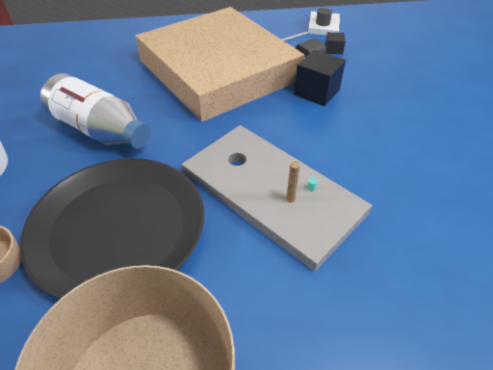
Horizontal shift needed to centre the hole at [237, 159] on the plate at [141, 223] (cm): 15
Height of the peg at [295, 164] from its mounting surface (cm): 5
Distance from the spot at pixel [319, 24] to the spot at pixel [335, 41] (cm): 8
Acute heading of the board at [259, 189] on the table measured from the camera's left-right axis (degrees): 43
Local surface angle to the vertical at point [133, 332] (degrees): 90
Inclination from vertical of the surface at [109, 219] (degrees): 90
